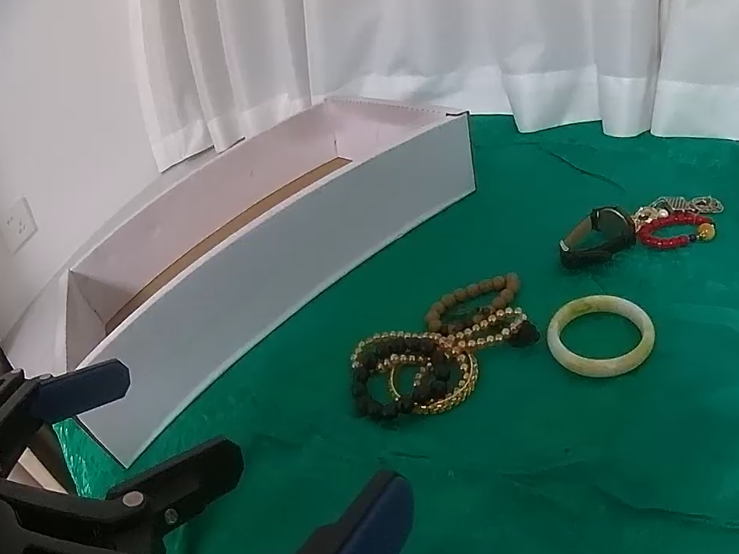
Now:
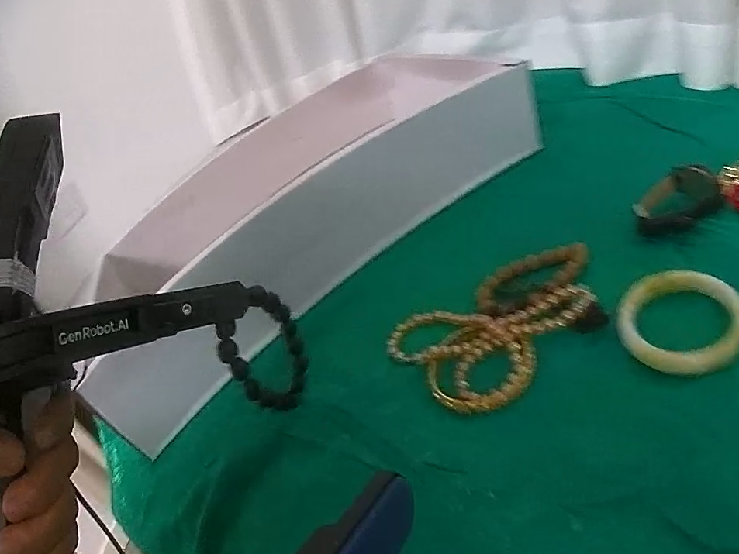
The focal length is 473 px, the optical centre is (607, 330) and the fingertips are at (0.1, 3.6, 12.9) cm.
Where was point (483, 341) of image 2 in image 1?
[435, 354]
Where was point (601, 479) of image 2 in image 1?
[539, 458]
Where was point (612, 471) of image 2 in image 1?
[547, 452]
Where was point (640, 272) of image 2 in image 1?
[564, 297]
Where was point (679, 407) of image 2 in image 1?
[599, 401]
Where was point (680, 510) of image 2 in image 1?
[604, 480]
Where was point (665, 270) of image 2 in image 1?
[585, 295]
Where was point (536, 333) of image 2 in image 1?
[479, 347]
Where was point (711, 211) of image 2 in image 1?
[624, 246]
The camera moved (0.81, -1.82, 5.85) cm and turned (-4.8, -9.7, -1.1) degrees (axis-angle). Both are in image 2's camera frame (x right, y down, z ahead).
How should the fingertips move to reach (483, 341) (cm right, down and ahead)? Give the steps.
Same point in image 1: (435, 354)
Lens distortion: too large to triangulate
Estimated depth ≈ 28.1 cm
Right of the camera = (x - centre x) * depth / focal length = (483 - 607) * 28.1 / 473 = -7.4 cm
Down from the camera = (y - centre y) * depth / focal length = (341 - 330) * 28.1 / 473 = 0.7 cm
Offset = (right, down, depth) - fingertips = (-7.4, 0.7, 28.1) - (0.1, 3.6, 12.9) = (-7.5, -2.9, 15.2) cm
Between the fingers? no
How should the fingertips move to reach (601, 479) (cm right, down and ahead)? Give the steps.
Same point in image 1: (539, 458)
Lens distortion: small
Without the rotation = (539, 458) rotated by (4.8, 9.7, 1.1) degrees = (618, 415)
Parallax in y = 415 - 479 = -64 px
Pixels from centre = 415 - 330 = 85 px
Depth = (focal length * move down - pixels from centre * move ahead) / parallax = (473 * (-1.82) - 85 * 5.85) / (-64) = (-860.86 - 497.25) / (-64) = -1358.11 / (-64) = 21.2 cm
Right of the camera ≈ -0.3 cm
Down from the camera ≈ 6.9 cm
Offset = (right, down, depth) - fingertips = (-0.3, 6.9, 21.2) - (0.1, 3.6, 12.9) = (-0.4, 3.3, 8.3) cm
Between the fingers? no
